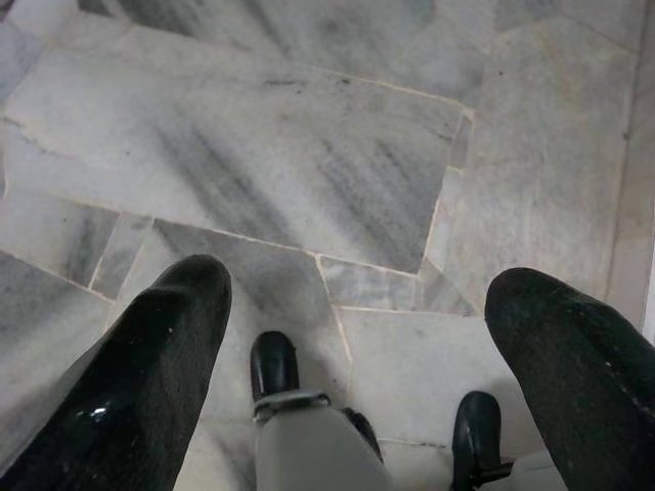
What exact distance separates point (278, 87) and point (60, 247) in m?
0.430

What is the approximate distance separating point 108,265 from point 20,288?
12.9cm

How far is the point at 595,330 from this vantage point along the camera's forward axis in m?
0.069

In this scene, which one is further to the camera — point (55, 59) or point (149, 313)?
point (55, 59)

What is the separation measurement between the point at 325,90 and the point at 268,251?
11.73 inches

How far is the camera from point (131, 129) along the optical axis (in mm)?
678

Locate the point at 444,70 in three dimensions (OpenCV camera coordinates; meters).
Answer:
(0.203, -0.322, 0.755)

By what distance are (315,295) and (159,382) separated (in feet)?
1.965

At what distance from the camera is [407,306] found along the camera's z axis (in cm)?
67.2

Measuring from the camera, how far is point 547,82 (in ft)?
2.561

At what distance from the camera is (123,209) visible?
65.2 centimetres

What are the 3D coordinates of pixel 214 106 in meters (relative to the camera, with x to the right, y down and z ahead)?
(-0.198, -0.236, 0.698)

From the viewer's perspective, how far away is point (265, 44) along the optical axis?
72.7cm

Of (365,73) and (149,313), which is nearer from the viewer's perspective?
(149,313)

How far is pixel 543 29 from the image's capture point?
804mm

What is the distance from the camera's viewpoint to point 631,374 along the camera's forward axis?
0.199 ft

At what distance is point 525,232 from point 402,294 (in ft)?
0.802

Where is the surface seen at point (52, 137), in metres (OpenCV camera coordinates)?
(-0.448, -0.177, 0.665)

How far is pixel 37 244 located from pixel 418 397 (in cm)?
62.8

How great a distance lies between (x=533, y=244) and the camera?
71.6cm
